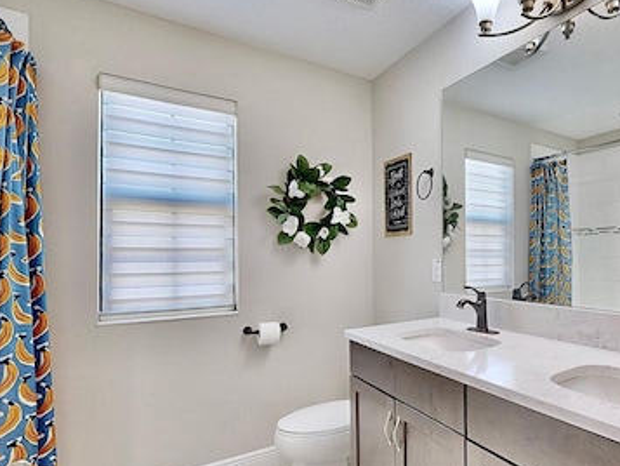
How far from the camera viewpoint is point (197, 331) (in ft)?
7.05

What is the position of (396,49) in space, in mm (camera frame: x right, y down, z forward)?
(516, -1030, 2276)

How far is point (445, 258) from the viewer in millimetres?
1975

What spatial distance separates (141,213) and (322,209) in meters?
0.96

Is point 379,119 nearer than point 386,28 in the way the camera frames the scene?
No

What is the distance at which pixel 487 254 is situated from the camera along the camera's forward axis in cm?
180

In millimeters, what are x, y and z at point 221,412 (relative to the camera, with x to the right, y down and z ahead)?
(-448, 967, 2170)

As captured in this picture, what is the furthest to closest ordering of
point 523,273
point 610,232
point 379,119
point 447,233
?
point 379,119 → point 447,233 → point 523,273 → point 610,232

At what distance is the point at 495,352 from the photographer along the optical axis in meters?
1.30

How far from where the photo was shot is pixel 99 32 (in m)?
2.06

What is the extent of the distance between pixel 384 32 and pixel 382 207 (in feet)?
3.17

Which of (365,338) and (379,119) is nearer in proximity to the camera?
(365,338)

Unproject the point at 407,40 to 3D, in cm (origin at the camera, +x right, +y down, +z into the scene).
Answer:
(55, -104, 219)

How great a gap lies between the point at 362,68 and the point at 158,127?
1.24 metres

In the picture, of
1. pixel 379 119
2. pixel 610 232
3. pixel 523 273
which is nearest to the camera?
pixel 610 232

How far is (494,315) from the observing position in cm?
170

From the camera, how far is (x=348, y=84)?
2.60m

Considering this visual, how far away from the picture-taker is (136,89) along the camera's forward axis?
210 centimetres

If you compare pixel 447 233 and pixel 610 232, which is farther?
pixel 447 233

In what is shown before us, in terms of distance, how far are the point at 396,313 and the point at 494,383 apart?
1.35m

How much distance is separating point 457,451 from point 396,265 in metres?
1.31

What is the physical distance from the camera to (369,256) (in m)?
2.59

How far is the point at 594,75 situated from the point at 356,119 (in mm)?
1435
